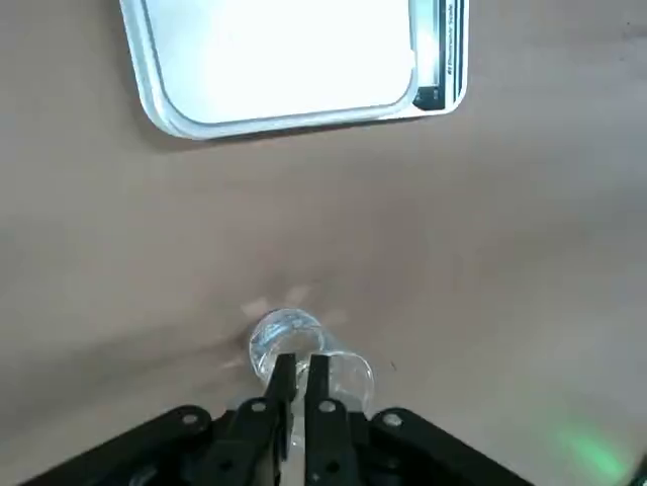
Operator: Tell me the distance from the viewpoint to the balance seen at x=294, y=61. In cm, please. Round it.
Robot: 20 cm
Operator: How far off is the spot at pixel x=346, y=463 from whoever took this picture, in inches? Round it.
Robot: 3 in
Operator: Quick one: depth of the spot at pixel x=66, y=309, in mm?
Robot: 214 mm
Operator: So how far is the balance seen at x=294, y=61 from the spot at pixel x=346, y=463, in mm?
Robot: 184 mm
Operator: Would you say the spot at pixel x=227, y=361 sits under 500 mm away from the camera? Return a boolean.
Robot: True
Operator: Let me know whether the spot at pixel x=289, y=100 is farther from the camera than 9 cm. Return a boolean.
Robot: True
